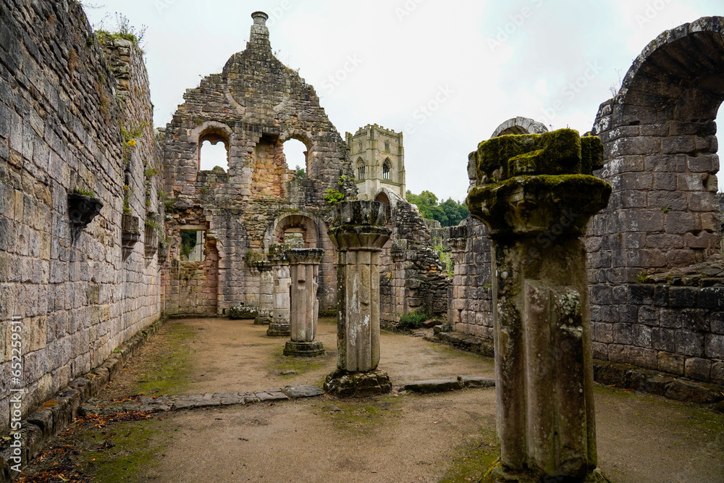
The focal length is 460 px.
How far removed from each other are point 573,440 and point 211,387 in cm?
509

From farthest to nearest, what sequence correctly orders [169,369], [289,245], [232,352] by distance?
1. [289,245]
2. [232,352]
3. [169,369]

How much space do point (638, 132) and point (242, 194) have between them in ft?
46.3

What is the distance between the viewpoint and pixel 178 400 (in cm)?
543

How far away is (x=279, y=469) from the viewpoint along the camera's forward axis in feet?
11.7

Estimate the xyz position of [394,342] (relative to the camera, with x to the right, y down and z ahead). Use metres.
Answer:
(0.77, 2.37, 10.78)

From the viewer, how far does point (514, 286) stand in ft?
8.66

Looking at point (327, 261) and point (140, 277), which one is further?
point (327, 261)

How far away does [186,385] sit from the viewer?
251 inches

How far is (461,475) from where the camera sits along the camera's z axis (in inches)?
134

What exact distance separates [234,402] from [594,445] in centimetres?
408

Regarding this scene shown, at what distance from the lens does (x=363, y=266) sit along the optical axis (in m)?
6.07

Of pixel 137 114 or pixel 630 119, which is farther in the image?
pixel 137 114

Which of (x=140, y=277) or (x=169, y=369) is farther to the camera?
(x=140, y=277)

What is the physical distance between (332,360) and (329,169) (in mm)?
11535

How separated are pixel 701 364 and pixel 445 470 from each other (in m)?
3.80

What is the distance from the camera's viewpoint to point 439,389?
598cm

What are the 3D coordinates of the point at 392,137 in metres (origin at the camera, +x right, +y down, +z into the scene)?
(3.65, -12.37, 54.78)

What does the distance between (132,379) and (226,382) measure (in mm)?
1377

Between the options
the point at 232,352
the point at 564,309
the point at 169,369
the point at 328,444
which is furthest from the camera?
the point at 232,352

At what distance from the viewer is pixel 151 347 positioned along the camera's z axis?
32.1ft

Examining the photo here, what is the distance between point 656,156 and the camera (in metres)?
6.45

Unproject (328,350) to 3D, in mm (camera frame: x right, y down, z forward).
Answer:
(-698, 2265, 9562)
